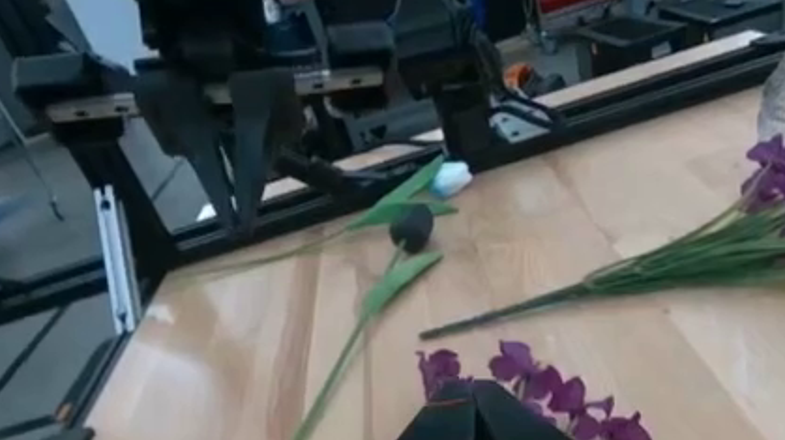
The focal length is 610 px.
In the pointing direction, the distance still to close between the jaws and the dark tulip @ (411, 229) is 40.9 centimetres.
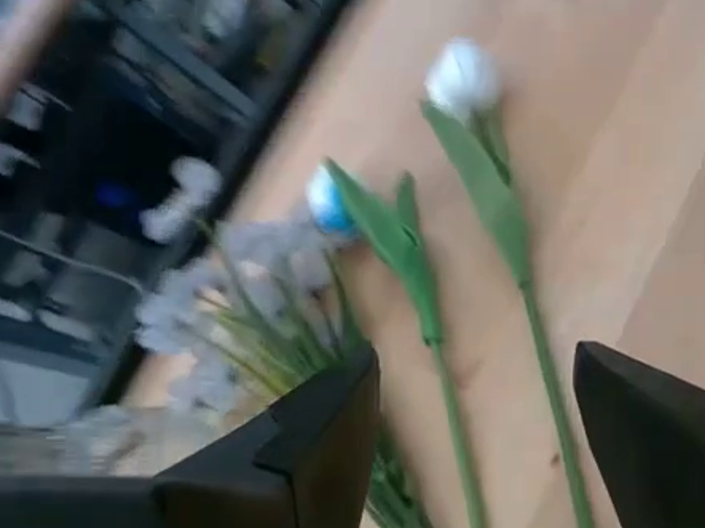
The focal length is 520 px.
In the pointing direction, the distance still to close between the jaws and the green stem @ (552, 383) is 7.8 centimetres.
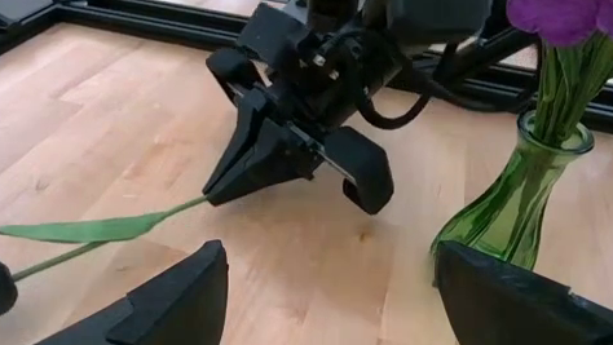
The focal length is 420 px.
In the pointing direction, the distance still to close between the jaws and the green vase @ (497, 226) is 13.0 centimetres.
